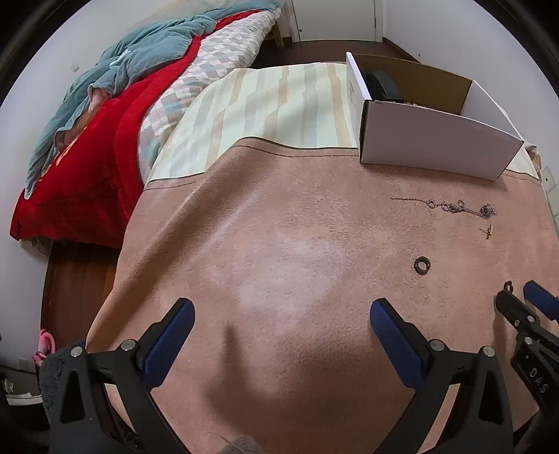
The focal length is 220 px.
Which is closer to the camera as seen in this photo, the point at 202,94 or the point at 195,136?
the point at 195,136

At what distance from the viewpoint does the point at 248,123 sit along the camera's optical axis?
8.98 inches

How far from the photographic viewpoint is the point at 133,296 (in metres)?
0.16

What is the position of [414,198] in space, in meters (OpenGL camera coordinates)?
(0.117, 0.033, -0.160)

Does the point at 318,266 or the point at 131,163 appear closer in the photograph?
the point at 318,266

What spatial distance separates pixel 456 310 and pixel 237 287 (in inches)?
6.85

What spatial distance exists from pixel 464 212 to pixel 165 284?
0.28m

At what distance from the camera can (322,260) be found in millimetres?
154

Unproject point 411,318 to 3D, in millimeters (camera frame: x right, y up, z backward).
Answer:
(93, -58, -124)

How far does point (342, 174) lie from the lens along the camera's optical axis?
7.13 inches

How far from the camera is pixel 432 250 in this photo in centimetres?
14.0

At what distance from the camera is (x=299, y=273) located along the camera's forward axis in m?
0.15

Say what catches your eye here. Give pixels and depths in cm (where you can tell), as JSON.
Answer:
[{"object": "striped cloth", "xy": [266, 105], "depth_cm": 24.0}, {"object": "desk", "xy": [280, 244], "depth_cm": 16.5}, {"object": "bed", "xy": [105, 115]}]

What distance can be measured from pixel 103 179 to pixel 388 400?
1.581 feet

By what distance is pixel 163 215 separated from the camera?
0.20 m

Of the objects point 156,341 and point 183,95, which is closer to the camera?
point 156,341

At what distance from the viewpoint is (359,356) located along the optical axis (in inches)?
4.81

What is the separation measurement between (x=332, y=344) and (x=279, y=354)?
0.120 ft
